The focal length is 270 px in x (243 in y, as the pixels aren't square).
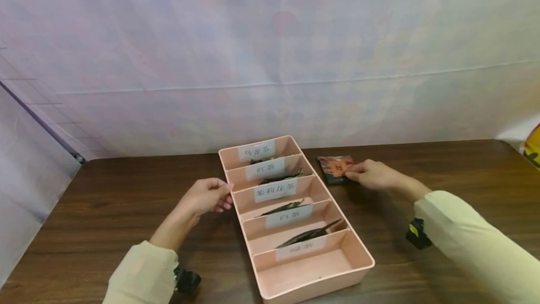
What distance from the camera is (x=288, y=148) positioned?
23.17 inches

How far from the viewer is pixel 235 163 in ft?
1.879

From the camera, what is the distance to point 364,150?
0.681m

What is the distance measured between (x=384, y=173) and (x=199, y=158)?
413mm

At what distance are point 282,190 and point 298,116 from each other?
6.29 inches

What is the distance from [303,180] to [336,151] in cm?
18.5

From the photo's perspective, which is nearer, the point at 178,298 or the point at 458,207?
the point at 458,207

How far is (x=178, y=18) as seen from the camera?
35.7 cm

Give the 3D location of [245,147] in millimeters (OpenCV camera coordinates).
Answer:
(-51, -9, 556)

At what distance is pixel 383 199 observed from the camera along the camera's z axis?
0.540 metres

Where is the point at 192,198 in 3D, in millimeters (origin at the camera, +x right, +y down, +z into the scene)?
(-113, 75, 391)

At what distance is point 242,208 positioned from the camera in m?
0.484

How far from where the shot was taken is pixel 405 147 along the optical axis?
689mm

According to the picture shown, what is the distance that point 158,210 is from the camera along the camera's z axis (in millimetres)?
526

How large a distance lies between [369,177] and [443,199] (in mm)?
114

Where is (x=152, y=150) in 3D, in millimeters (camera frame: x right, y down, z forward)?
(-274, -3, 619)

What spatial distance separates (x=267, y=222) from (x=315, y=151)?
255 millimetres

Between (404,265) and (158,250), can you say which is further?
(404,265)

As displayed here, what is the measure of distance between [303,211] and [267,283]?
134 millimetres

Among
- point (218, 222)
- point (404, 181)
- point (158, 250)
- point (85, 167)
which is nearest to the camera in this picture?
point (158, 250)

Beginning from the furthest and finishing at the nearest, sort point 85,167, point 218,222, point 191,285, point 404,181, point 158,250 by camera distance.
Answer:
1. point 85,167
2. point 218,222
3. point 404,181
4. point 191,285
5. point 158,250

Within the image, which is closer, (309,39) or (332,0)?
(332,0)

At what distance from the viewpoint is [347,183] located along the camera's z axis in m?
0.564
